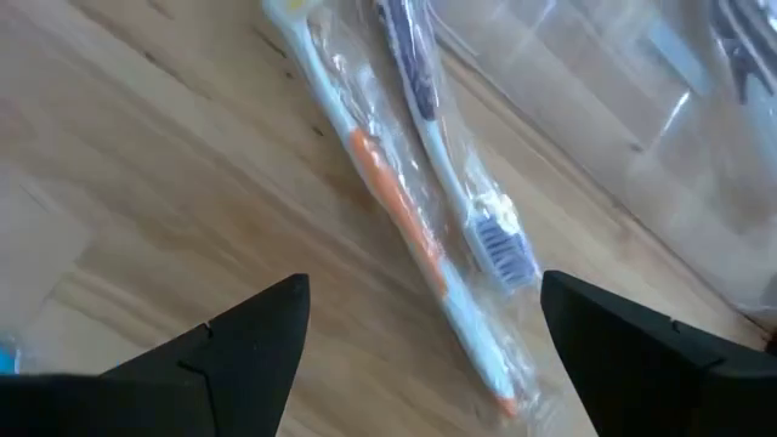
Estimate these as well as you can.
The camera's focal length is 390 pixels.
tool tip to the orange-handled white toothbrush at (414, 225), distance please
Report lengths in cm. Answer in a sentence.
The straight-line distance between the gripper tips and the orange-handled white toothbrush at (414, 225) is 3 cm.
